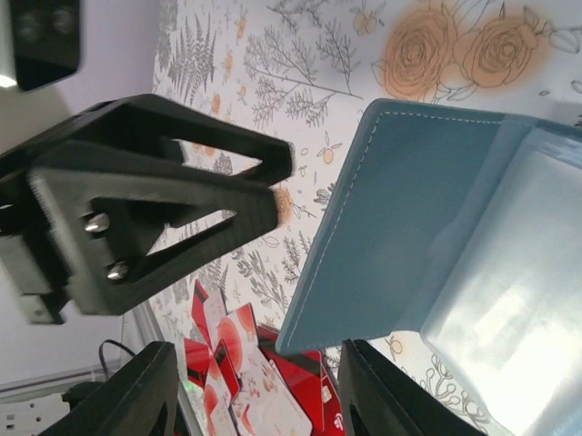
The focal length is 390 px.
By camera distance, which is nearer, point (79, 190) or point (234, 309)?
point (79, 190)

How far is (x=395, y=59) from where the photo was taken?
0.205 meters

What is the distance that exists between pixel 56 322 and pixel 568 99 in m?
0.204

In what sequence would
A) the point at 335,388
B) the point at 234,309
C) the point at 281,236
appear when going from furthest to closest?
the point at 234,309
the point at 281,236
the point at 335,388

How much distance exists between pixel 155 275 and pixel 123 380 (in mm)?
77

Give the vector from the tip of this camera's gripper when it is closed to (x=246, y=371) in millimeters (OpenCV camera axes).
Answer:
(-33, 104, 253)

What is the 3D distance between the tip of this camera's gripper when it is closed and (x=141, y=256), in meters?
0.079

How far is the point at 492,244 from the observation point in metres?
0.167

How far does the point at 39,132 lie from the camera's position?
0.500ft

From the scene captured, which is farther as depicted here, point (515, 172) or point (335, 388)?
point (335, 388)

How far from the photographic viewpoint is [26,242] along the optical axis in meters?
0.127

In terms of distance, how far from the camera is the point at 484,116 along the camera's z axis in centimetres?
13.6

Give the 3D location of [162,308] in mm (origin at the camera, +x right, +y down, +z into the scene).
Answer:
(-195, 137, 573)

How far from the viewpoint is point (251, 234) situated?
0.460 ft

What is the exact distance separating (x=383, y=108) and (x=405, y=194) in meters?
0.036

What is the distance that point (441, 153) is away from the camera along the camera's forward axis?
0.135 metres

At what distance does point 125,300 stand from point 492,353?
5.93 inches

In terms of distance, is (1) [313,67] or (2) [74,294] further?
(1) [313,67]

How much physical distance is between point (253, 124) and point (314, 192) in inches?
3.94

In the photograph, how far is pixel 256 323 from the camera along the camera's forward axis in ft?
1.090

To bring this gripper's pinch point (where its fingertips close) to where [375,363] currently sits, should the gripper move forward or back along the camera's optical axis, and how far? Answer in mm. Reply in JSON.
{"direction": "back", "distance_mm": 17}

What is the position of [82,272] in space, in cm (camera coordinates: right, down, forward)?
(-7.6, 2.0, 13.5)

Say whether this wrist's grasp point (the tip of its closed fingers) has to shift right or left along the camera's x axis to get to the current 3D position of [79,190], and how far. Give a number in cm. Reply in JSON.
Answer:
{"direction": "left", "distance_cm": 6.2}

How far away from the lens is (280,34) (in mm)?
288

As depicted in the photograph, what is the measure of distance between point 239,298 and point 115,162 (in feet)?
0.824

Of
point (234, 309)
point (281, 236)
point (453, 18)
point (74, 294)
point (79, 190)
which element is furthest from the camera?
point (234, 309)

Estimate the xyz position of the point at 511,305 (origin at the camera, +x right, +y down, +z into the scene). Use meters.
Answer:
(0.087, 0.035, 0.162)
